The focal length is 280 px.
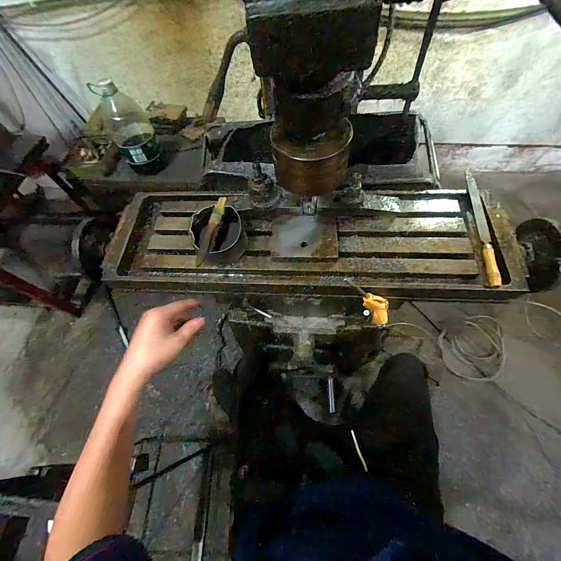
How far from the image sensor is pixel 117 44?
53.97 inches

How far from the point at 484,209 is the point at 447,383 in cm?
90.6

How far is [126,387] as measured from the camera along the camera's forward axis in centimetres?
33.6

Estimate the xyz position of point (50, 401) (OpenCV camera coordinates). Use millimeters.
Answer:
(-1112, 584, 1330)

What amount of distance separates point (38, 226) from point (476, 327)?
226.1cm

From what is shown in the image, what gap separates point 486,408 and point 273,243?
1.26 m

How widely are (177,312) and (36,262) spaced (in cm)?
163.6

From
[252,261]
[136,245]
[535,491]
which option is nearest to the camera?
[252,261]

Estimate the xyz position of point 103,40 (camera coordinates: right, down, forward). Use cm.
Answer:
(-88.6, -120.3, 138.1)

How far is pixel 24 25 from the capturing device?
4.372ft

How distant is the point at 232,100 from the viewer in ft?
5.10

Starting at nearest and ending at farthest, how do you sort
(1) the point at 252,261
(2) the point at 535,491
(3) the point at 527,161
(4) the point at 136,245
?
(1) the point at 252,261, (4) the point at 136,245, (2) the point at 535,491, (3) the point at 527,161

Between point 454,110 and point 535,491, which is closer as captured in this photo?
point 535,491

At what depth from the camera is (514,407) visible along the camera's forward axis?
46.47 inches

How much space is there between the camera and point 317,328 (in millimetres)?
655

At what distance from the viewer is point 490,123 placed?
151.1cm

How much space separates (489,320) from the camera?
1234 millimetres

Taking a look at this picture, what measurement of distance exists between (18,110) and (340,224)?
2045 mm

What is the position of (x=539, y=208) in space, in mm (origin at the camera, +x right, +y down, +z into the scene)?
(1402, -392, 1495)

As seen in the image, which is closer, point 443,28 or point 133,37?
point 443,28

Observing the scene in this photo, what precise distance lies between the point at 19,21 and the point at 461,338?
8.525 feet

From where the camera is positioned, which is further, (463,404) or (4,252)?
(4,252)

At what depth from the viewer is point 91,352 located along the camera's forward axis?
147.7cm
